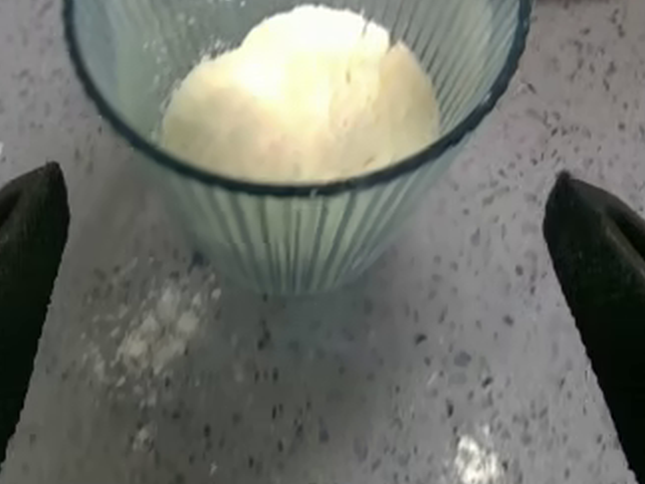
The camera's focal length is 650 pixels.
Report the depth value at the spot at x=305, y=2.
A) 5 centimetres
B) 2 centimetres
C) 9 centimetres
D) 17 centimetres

D)

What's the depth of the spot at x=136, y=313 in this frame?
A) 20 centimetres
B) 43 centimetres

A)

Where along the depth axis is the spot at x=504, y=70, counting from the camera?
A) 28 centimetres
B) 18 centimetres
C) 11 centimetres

C)

